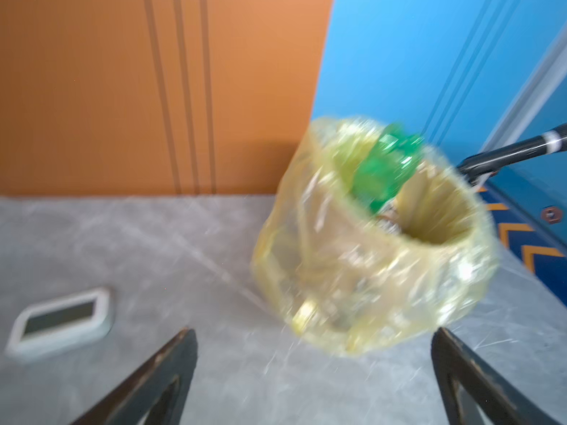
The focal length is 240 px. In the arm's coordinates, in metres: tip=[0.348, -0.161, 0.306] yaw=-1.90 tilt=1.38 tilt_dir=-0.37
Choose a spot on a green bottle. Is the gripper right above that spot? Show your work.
Green bottle: at (387, 167)
Going straight down, the gripper lands: below the picture
Offset right in the picture ≈ 0.091 m
Offset up in the picture ≈ 0.199 m
Picture right, in the arm's axes = (cos(yaw), sin(yaw)) = (cos(-1.90), sin(-1.90)) = (-0.323, -0.946)
Picture up, in the arm's axes = (-sin(yaw), cos(yaw)) = (0.946, -0.323)
Move = offset right * picture right + offset up * picture up = 0.091 * (-0.323, -0.946) + 0.199 * (0.946, -0.323) = (0.159, -0.150) m
New position = tip + move = (0.348, -0.161) + (0.159, -0.150) = (0.507, -0.311) m
Distance to move = sqrt(0.159^2 + (-0.150)^2) = 0.219 m
Lined up (within 0.02 m)? 0.219 >= 0.02, so no
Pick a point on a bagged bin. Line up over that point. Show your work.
Bagged bin: at (363, 288)
Going straight down, the gripper lands: below the picture
Offset right in the picture ≈ 0.059 m
Offset up in the picture ≈ 0.076 m
Picture right, in the arm's axes = (cos(yaw), sin(yaw)) = (cos(-1.90), sin(-1.90)) = (-0.323, -0.946)
Picture up, in the arm's axes = (-sin(yaw), cos(yaw)) = (0.946, -0.323)
Move = offset right * picture right + offset up * picture up = 0.059 * (-0.323, -0.946) + 0.076 * (0.946, -0.323) = (0.053, -0.080) m
New position = tip + move = (0.348, -0.161) + (0.053, -0.080) = (0.401, -0.241) m
Distance to move = sqrt(0.053^2 + (-0.080)^2) = 0.096 m
Lined up before moving (within 0.02 m)? 0.096 >= 0.02, so no
